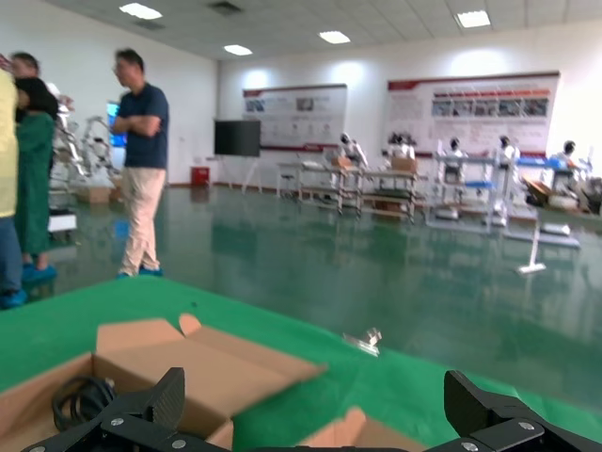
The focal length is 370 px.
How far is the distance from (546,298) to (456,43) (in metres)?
3.862

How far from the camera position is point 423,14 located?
4.445m

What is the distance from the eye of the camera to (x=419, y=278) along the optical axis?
2.794 metres

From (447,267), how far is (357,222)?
154.9 cm

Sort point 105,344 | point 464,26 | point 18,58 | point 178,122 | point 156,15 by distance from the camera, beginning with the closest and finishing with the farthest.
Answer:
1. point 105,344
2. point 18,58
3. point 464,26
4. point 156,15
5. point 178,122

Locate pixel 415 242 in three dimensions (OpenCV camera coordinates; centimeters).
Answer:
(113.0, 14.7, 370.9)

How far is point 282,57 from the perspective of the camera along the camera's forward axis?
6.238 m

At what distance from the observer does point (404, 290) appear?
256.9cm

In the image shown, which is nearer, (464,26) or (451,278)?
(451,278)

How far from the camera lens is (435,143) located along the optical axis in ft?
16.366

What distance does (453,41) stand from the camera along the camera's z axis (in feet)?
16.287

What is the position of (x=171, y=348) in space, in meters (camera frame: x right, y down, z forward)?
(-0.205, 0.189, 0.573)

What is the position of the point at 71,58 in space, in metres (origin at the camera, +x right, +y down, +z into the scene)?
(-3.300, -2.413, 5.204)

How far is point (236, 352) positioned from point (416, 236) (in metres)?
3.550

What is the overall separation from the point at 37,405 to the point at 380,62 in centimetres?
585.9

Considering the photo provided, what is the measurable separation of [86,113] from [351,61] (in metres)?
4.075

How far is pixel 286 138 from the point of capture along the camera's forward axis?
241.14 inches

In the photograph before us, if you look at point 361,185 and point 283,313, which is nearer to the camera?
point 283,313

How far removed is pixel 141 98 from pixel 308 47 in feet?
14.370

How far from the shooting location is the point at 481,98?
4750mm

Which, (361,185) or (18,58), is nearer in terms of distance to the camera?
(18,58)

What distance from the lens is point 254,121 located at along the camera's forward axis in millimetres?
5840

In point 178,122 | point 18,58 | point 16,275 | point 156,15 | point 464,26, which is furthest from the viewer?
point 178,122
